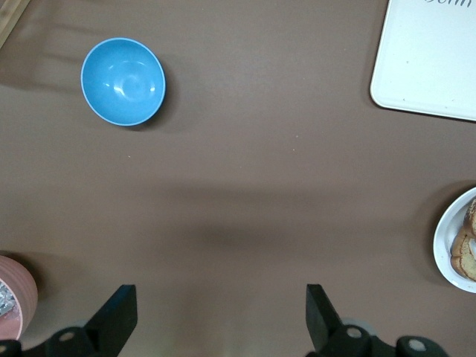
Moving the blue bowl at column 123, row 78 which way, right or left, would make it less off-centre in the picture?
(A) right (B) left
(A)
Hit the plate at column 450, row 223 sideways toward the nearest side edge of the frame. Which way is that, left or right?
(A) right (B) left
(A)
